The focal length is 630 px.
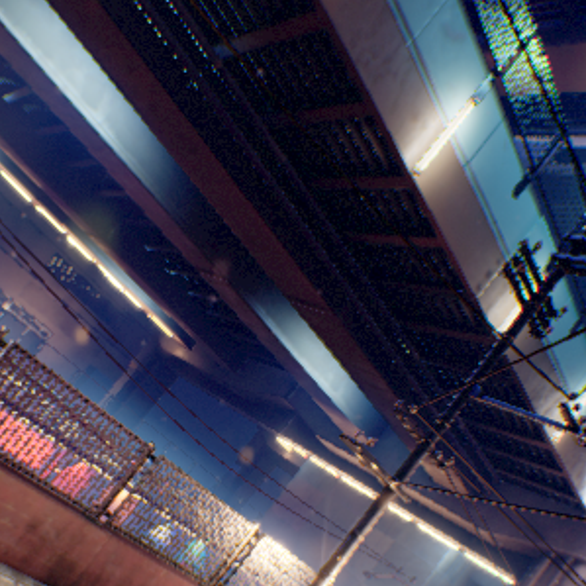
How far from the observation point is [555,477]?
846 inches

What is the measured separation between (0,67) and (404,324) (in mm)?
18508

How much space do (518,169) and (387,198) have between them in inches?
113

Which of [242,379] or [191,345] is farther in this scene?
[191,345]

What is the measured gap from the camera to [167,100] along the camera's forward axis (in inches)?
534

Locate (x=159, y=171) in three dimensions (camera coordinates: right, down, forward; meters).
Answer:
(-4.09, -3.47, 19.32)

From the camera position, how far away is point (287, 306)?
2331 centimetres

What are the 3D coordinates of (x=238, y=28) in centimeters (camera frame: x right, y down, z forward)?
(-118, -495, 1323)

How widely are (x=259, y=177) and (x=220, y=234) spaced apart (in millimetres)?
6201

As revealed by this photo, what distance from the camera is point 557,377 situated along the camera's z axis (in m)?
18.2

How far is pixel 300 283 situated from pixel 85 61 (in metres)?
8.20

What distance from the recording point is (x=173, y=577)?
8.40 metres

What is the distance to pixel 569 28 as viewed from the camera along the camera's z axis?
2763 cm

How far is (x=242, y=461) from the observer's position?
51816 mm

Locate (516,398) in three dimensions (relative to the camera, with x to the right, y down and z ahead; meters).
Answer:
(6.36, 3.23, 18.88)

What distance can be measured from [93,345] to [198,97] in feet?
142

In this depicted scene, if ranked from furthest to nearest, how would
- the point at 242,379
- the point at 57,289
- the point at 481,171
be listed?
the point at 57,289 → the point at 242,379 → the point at 481,171

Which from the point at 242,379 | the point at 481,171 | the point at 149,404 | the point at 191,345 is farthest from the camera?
the point at 149,404

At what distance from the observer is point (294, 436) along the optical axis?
32.6 m

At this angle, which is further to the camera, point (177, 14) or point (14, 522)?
point (177, 14)

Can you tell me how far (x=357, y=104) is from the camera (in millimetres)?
12437

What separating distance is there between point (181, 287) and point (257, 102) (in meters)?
19.6

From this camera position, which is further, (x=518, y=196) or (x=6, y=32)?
(x=6, y=32)
